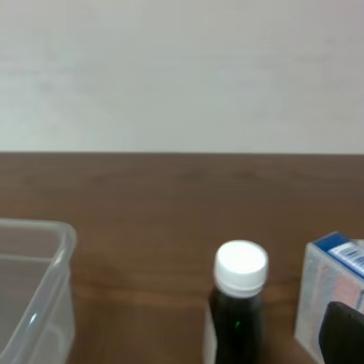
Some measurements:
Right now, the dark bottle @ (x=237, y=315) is 13.2 centimeters from the gripper tips.
